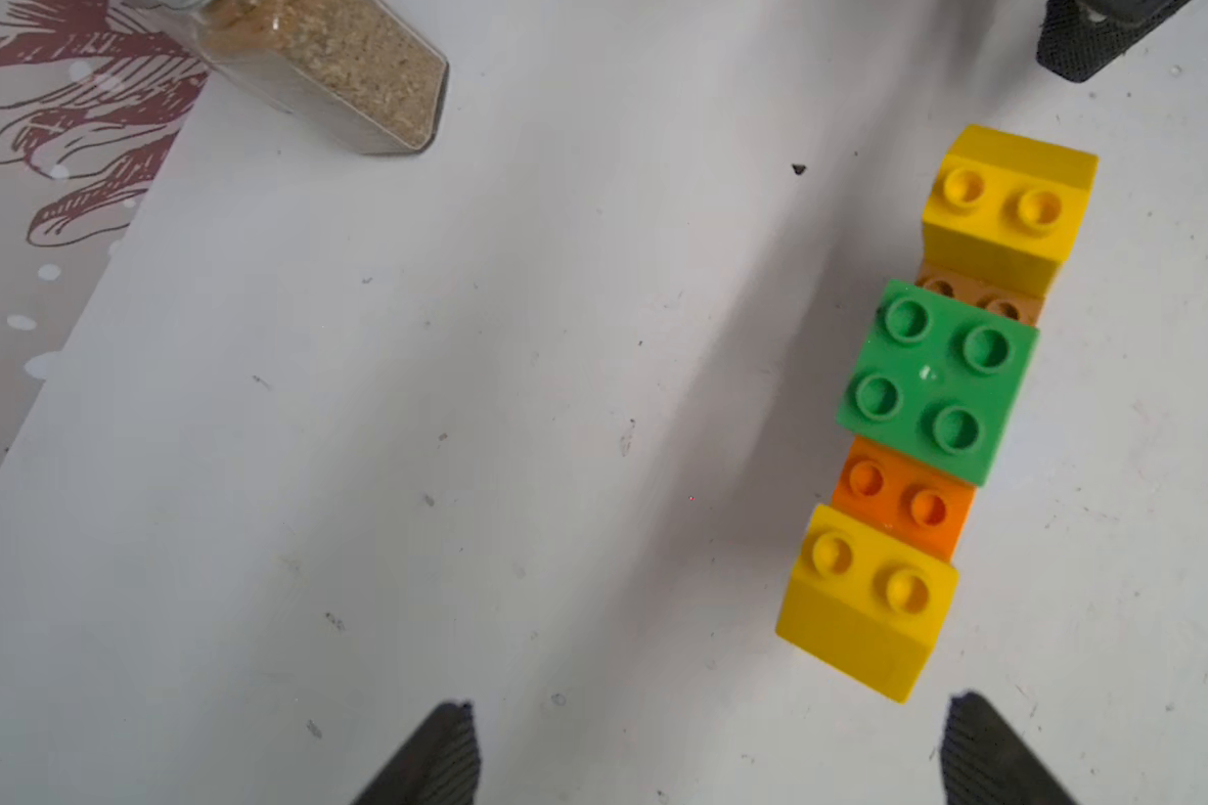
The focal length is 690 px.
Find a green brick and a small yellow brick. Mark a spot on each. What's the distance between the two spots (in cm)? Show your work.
Green brick: pixel (944, 361), depth: about 13.9 cm
Small yellow brick: pixel (869, 595), depth: about 14.2 cm
Offset in the image plane: about 4.7 cm
Depth offset = 14.2 - 13.9 = 0.3 cm
Straight-line distance = sqrt(offset in the image plane^2 + depth offset^2) = sqrt(4.7^2 + 0.3^2) = 4.7 cm
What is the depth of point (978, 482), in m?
0.133
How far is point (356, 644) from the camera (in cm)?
28.4
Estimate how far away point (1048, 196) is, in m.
0.146
